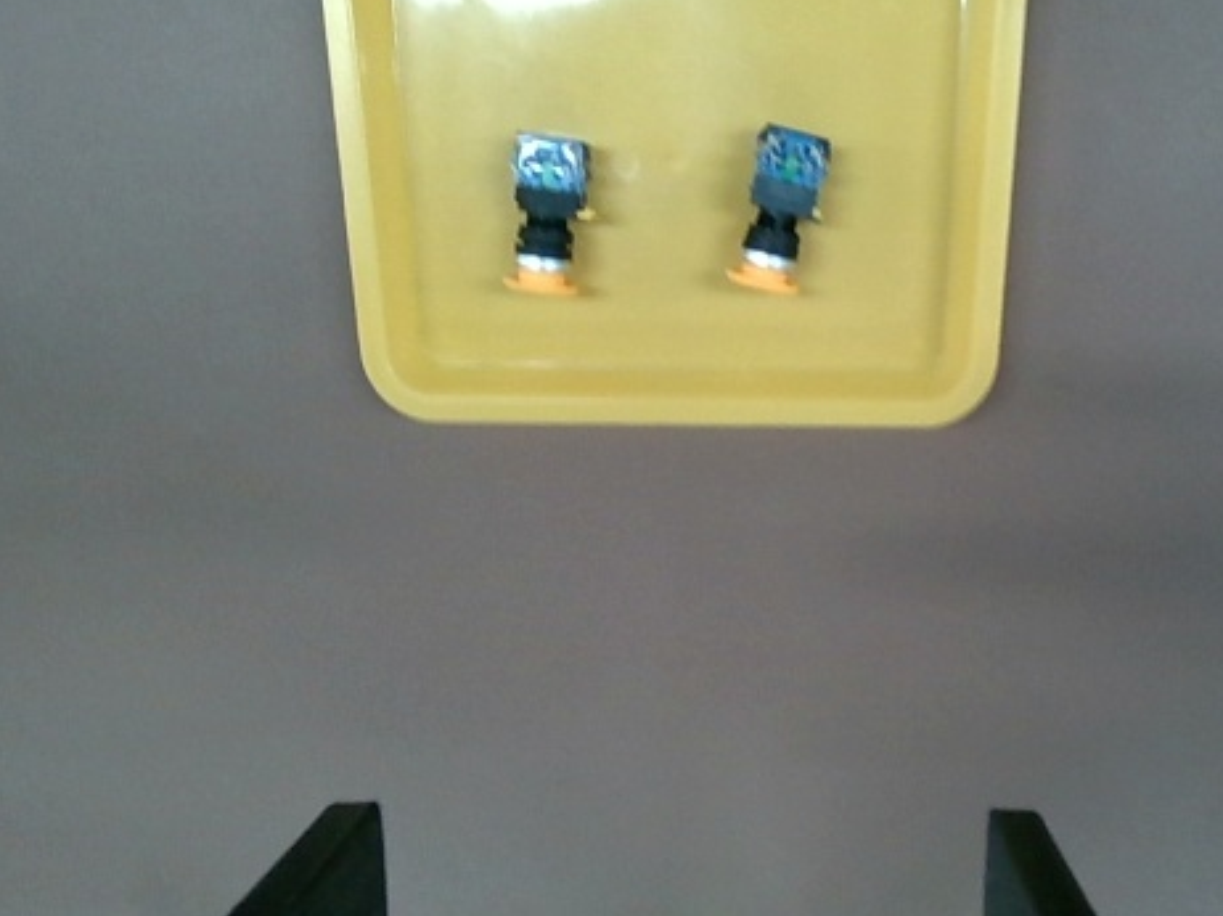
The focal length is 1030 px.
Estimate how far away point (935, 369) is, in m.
0.563
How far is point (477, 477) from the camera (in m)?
0.584
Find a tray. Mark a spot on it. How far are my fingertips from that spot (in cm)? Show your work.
Where the fingertips would meet: pixel (696, 832), depth ≈ 16.4 cm
Tray: pixel (641, 11), depth ≈ 51.1 cm
Forward = object depth - fingertip depth = 51.1 - 16.4 = 34.7 cm
Right of the fingertips ≈ -5.0 cm
Down from the fingertips ≈ -28.4 cm
Straight-line distance = √(forward² + right² + down²) = √(34.7² + (-5.0)² + (-28.4)²) = 45.1 cm
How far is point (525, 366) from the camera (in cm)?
56.6
